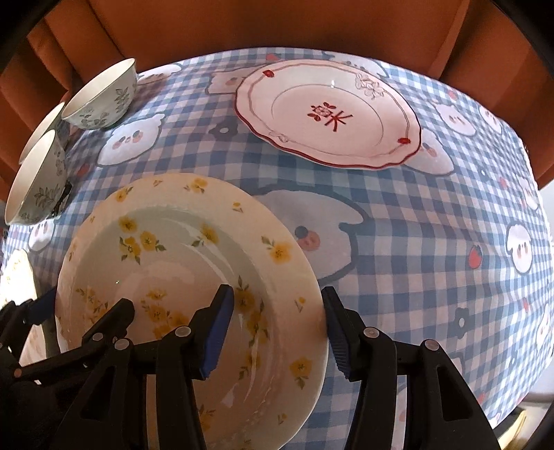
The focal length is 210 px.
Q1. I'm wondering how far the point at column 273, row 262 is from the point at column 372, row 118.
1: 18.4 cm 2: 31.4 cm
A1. 1

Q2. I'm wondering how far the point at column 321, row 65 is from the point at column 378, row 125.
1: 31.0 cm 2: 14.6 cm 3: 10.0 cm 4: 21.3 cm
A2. 3

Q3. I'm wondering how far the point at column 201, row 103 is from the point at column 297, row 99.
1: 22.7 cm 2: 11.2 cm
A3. 2

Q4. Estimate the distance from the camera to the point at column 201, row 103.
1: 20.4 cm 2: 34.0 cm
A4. 1

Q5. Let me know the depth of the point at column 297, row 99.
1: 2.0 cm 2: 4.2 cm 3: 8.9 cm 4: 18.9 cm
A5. 4

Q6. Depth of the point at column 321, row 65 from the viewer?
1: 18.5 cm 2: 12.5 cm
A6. 1

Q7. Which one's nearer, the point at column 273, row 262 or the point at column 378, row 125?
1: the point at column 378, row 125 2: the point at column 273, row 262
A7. 2

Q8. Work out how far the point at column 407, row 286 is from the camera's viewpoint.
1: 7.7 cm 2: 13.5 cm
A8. 2

